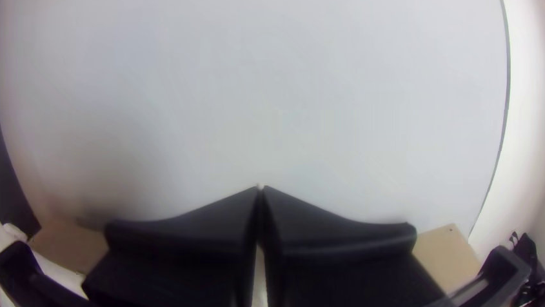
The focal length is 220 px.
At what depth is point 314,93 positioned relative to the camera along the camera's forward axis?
14.85 inches

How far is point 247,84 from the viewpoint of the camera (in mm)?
377

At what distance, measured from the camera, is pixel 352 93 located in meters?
0.374

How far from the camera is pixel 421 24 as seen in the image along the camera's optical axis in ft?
1.003

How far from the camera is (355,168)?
1.420 ft

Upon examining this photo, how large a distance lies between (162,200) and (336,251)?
54.5 centimetres

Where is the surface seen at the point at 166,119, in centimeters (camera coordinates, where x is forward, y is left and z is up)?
(40.8, 21.3, 6.6)

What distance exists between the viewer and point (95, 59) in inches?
13.99

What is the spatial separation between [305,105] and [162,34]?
0.306 meters

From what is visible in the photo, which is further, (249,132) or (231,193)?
(231,193)

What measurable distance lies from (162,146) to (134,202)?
21.8cm

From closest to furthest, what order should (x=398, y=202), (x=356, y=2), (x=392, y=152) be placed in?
(x=356, y=2) < (x=392, y=152) < (x=398, y=202)

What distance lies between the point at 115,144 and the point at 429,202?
810 mm

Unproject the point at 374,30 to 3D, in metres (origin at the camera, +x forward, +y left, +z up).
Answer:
(0.323, -0.187, 0.216)

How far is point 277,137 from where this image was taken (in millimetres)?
413

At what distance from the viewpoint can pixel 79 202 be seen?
21.72 inches

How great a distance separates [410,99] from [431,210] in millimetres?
332

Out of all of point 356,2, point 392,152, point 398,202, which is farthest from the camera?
point 398,202

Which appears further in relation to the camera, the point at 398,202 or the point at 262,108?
the point at 398,202

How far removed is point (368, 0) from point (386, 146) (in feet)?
0.940

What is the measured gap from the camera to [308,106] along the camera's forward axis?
0.388 meters

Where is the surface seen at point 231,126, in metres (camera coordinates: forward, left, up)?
(0.409, 0.076, 0.050)

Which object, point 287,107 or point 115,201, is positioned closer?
point 287,107
